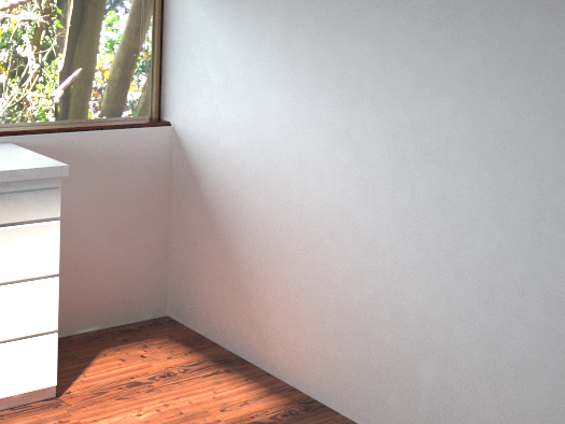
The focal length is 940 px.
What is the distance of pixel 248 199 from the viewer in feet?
13.0

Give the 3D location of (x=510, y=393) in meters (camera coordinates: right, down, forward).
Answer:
(0.69, 0.54, 2.97)

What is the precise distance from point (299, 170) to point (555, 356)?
4.11ft

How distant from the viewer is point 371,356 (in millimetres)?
3453

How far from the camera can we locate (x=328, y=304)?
3613mm

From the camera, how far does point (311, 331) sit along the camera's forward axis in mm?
3715

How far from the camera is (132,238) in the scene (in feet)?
14.4

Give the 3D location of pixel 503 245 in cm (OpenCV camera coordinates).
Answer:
(67, 10, 291)

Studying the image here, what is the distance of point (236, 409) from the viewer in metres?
3.63

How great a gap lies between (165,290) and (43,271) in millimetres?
1114

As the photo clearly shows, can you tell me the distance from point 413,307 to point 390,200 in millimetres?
362

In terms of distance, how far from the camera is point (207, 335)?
14.2ft

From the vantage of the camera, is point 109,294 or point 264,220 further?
point 109,294

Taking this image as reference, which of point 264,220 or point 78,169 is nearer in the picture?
point 264,220

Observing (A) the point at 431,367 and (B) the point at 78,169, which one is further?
(B) the point at 78,169

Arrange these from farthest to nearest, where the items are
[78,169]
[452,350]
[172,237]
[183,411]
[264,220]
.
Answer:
1. [172,237]
2. [78,169]
3. [264,220]
4. [183,411]
5. [452,350]

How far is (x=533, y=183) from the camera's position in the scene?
9.15ft

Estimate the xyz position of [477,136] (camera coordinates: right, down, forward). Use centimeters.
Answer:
(61, -24, 293)

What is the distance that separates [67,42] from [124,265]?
1.05 m

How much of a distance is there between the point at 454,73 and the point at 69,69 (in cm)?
191

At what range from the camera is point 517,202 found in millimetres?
2845

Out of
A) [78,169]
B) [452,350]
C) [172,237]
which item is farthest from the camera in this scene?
[172,237]

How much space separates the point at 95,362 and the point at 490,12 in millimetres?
2207
